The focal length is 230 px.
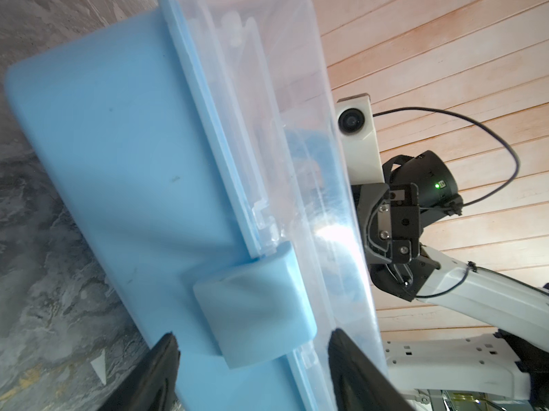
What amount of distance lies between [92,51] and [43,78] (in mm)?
19

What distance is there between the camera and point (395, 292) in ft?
0.988

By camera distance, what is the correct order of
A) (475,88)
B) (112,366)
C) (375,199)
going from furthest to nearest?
(475,88)
(375,199)
(112,366)

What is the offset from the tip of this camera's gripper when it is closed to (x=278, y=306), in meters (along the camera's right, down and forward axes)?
(0.011, -0.014, 0.002)

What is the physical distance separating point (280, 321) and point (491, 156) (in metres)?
0.739

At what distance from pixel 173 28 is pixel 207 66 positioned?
13 mm

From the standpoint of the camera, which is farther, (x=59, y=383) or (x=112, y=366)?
(x=112, y=366)

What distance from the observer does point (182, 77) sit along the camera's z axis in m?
0.077

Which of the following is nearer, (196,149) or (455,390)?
(196,149)

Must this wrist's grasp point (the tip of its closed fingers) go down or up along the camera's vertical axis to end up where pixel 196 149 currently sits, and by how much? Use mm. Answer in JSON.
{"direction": "up", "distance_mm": 72}

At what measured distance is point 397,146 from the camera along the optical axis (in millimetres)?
643

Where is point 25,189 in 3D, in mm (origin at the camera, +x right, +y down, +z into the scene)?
(-147, -9, 122)

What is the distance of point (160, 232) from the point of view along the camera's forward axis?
0.088 m

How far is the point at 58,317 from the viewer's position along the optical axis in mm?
124

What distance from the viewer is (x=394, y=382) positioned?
14.47 inches

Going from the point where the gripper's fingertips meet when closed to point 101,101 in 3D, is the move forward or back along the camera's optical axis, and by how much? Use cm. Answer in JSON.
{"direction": "back", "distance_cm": 1.7}

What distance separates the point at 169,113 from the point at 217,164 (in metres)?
0.023

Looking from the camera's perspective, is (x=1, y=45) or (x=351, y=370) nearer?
(x=351, y=370)

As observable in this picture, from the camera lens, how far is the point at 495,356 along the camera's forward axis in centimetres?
34.5

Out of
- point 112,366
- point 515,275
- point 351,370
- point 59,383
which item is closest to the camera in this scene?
point 351,370

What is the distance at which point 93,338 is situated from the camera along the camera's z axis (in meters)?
0.139

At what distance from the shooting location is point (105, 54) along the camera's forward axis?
73mm

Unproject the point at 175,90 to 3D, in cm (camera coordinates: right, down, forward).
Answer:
(-3.4, -3.7, 7.7)

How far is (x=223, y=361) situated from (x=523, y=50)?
32.05 inches

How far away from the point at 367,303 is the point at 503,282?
307 millimetres

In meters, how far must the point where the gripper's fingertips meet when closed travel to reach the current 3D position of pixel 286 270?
0.032

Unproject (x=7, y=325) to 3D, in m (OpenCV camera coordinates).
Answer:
(-0.136, 0.057, 0.103)
